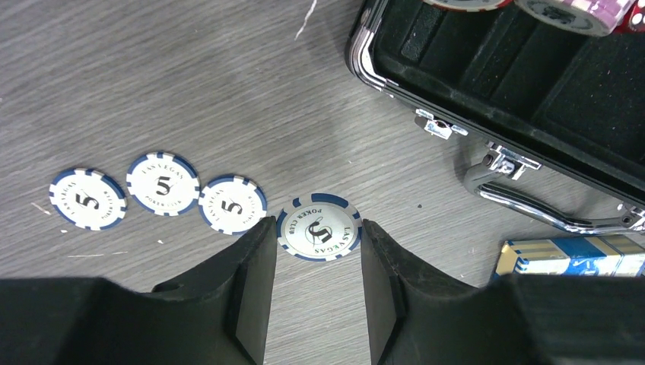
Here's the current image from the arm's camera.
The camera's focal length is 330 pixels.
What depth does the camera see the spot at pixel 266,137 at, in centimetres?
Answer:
The camera is 18.1 centimetres from the spot at pixel 266,137.
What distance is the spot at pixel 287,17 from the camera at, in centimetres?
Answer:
Roughly 15.4 centimetres.
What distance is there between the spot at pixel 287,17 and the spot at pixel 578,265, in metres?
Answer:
0.235 metres or so.
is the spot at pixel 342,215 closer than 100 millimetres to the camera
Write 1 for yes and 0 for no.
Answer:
0
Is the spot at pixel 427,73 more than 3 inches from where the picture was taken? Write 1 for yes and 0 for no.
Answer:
1
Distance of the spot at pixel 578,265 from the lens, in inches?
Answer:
Close to 8.4 inches.
